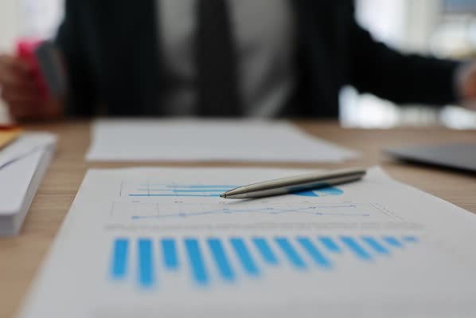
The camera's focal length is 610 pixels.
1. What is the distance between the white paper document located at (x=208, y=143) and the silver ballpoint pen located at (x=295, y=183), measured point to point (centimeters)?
approx. 20.3 cm
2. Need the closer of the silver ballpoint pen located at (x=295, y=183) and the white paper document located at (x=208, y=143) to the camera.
the silver ballpoint pen
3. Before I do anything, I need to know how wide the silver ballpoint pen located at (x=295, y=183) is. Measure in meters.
approx. 0.008 m
